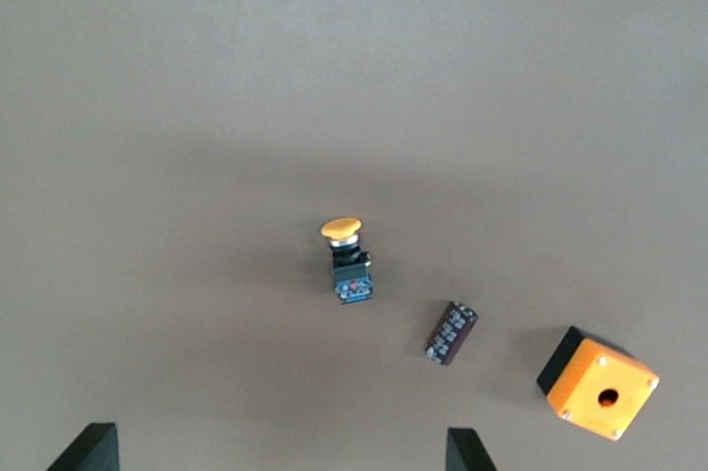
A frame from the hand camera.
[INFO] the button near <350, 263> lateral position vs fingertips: 4 centimetres right.
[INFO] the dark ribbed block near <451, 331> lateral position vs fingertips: 14 centimetres right.
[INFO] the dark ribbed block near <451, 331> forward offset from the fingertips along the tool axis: 40 centimetres.
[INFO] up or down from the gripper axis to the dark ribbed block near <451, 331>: Down.
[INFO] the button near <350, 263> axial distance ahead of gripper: 38 centimetres.
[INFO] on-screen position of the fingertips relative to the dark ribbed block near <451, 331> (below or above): Below.
